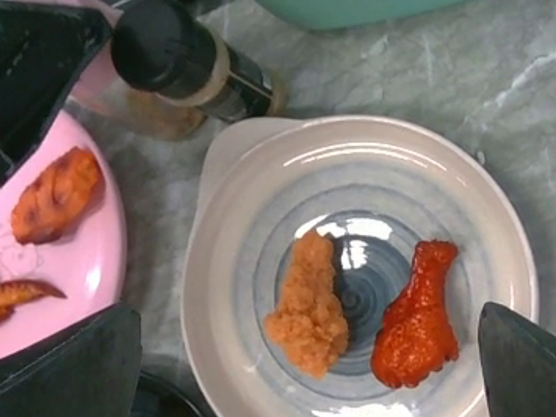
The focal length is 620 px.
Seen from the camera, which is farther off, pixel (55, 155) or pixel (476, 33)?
pixel (55, 155)
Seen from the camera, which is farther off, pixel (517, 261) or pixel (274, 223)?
pixel (274, 223)
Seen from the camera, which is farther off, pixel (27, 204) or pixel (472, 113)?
pixel (27, 204)
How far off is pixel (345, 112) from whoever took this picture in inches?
13.4
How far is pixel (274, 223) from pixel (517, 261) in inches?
5.1
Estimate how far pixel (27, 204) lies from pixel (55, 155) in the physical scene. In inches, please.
1.4
